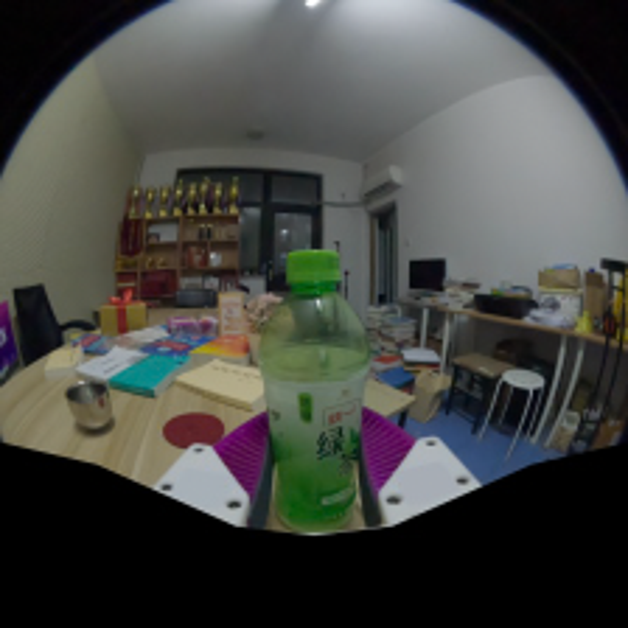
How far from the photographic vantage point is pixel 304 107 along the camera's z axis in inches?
83.99

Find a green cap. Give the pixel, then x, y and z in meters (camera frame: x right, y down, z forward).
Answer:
(312, 273), at (-0.001, -0.017, 0.103)

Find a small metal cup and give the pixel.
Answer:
(91, 405)

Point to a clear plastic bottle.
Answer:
(312, 393)

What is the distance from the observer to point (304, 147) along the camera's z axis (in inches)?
124.90

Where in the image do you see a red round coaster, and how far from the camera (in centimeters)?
(192,430), 26.5 centimeters

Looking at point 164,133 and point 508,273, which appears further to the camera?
point 164,133

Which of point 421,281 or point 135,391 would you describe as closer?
point 135,391

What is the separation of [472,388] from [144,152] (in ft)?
16.552

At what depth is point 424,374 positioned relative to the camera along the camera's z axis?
5.155 ft

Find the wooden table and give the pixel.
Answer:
(71, 421)

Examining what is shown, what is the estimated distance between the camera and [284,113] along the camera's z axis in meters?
2.236

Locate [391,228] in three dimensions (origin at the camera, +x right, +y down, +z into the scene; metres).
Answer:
(1.160, -1.293, 3.491)

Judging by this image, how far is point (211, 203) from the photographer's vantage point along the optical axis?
2.901m

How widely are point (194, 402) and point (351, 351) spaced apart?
1.136 feet

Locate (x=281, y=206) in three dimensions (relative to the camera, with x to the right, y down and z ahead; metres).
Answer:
(-0.511, -1.609, 3.437)

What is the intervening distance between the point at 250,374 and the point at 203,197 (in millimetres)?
3238

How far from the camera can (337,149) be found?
3.261 m

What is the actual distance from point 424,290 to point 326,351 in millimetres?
2774

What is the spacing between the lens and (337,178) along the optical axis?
3.644 metres

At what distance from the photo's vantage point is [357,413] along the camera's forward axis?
4.31 inches

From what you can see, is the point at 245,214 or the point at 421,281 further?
the point at 245,214
